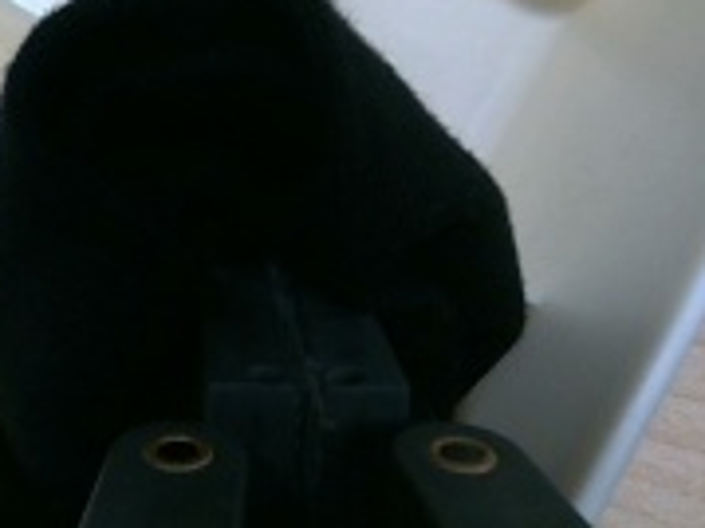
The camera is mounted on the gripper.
[INFO] 3D dist the point at (600,61) to the point at (470,92): 0.9 inches
[INFO] range to the point at (470,92): 6.2 inches
[INFO] the point at (608,206) / the point at (250,364) distance: 1.9 inches
[INFO] the point at (250,364) depth estimate: 3.0 inches
[INFO] camera-nearest of the point at (592,45) and the point at (608,206): The point at (608,206)
[INFO] depth reading for the point at (600,61): 5.6 inches
[INFO] distance camera to the point at (549,309): 3.6 inches
[INFO] the point at (624,313) → the point at (549,309) length: 0.3 inches
